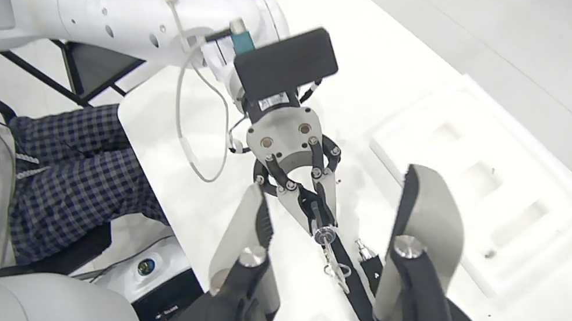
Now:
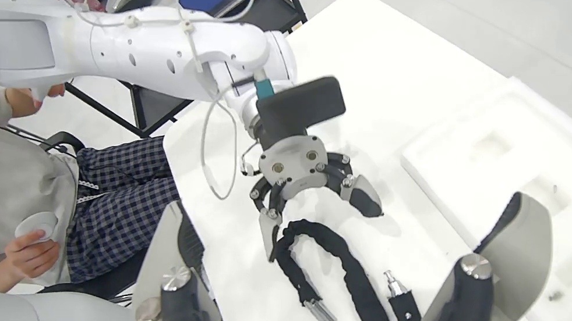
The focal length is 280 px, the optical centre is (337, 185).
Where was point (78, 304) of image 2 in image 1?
[56, 285]
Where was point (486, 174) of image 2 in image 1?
[441, 158]
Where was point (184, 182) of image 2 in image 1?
[150, 157]
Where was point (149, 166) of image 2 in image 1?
[97, 138]
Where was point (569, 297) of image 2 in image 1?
[500, 255]
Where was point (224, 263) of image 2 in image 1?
[200, 237]
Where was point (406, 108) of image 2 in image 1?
[373, 94]
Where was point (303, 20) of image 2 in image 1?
out of view
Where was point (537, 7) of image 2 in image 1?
[484, 0]
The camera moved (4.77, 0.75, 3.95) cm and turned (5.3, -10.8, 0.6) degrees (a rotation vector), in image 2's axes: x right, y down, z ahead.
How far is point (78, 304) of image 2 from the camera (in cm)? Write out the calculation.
In image 1: (56, 285)
Lens distortion: too large to triangulate
Estimated depth ≈ 35.1 cm
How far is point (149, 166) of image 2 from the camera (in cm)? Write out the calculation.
In image 1: (97, 138)
Lens distortion: too large to triangulate
Estimated depth ≈ 76.9 cm
